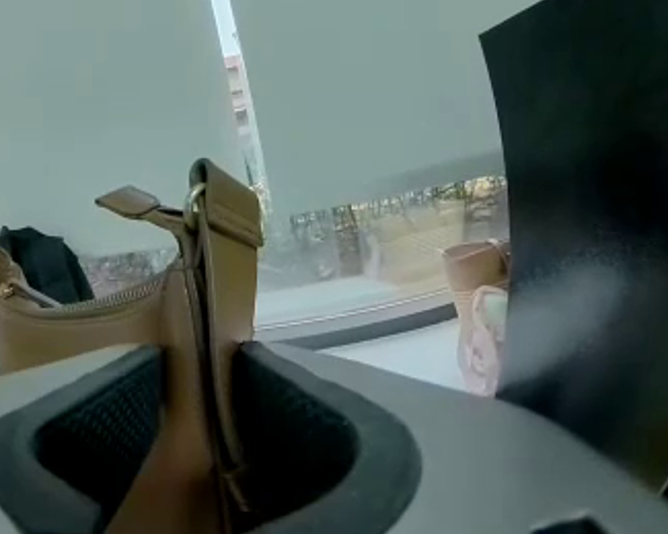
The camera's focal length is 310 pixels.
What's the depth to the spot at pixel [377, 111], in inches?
approx. 25.7 inches
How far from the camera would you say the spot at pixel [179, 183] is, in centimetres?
approx. 61.5 centimetres
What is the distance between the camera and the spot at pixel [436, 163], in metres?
approx. 0.730 metres
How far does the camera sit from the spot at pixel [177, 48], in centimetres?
approx. 50.5 centimetres
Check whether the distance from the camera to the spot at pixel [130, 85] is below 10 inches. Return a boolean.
false
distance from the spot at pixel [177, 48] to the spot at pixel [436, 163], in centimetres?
approx. 65.6 centimetres
